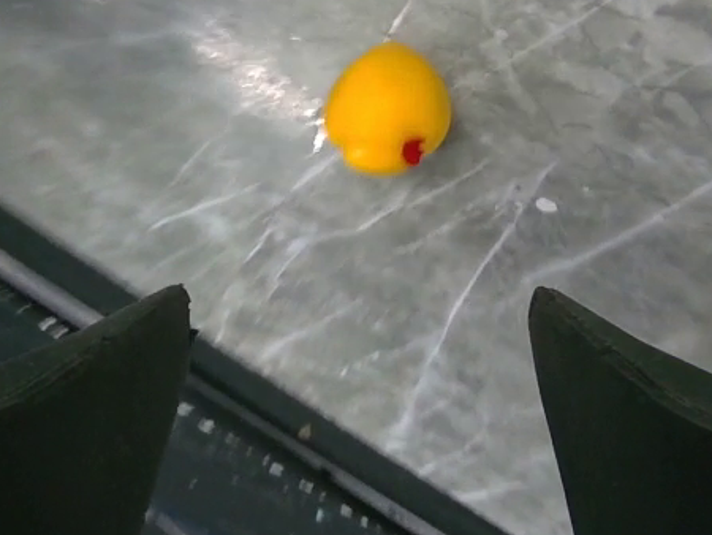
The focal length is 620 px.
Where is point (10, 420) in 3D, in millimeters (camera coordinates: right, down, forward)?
(-44, 20, 82)

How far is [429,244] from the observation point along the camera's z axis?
0.807 feet

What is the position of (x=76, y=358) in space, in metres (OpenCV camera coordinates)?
(-0.044, 0.014, 0.101)

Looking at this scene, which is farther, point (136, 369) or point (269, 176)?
point (269, 176)

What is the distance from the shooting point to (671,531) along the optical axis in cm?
7.7

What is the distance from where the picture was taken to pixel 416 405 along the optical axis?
276 mm

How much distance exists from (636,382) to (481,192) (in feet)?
0.51

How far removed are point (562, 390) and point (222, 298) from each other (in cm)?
17.9

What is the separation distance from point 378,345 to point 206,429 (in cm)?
9.5

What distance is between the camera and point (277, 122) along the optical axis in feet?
0.78

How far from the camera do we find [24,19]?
239 millimetres

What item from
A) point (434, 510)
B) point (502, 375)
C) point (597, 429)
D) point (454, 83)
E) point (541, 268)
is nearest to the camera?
point (597, 429)

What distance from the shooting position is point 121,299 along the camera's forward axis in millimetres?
284

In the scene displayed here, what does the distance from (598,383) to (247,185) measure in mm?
178

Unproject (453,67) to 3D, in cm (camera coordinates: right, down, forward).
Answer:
(3.5, -7.2, 21.9)

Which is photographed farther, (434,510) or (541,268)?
(434,510)

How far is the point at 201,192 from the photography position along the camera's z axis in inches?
10.00

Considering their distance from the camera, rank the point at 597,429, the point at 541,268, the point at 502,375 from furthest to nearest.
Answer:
the point at 502,375
the point at 541,268
the point at 597,429

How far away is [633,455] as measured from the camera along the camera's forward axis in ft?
0.29

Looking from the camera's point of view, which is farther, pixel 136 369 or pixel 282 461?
pixel 282 461

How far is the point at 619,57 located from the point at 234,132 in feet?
0.47

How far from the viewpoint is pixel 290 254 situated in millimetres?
258

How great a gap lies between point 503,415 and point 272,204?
0.437 feet
